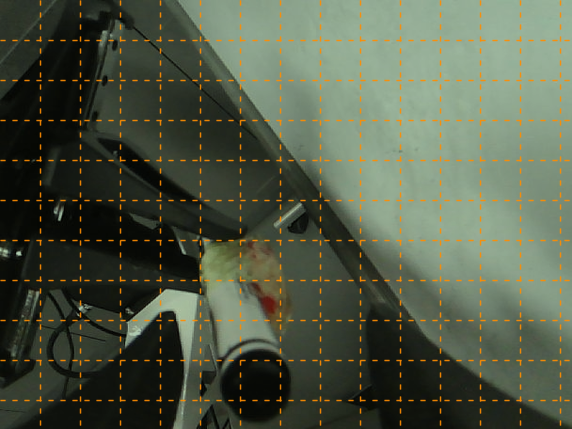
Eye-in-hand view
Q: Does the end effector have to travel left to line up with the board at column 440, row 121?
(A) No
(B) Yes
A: A
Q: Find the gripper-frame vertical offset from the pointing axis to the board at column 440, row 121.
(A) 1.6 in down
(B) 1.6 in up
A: B
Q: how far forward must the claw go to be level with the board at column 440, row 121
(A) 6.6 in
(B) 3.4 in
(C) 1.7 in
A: B
